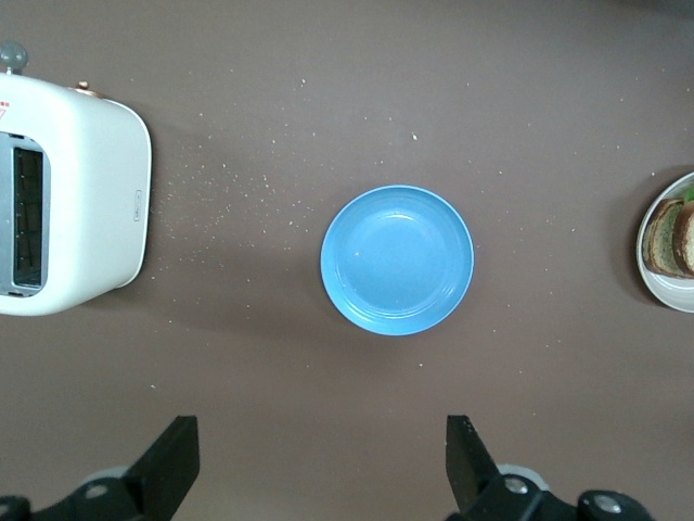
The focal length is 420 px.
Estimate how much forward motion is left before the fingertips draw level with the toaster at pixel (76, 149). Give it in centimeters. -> About 22.6 cm, forward only.
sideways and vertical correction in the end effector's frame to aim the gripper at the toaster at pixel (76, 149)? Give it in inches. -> It's 9.4 in left and 5.8 in up in the gripper's frame.
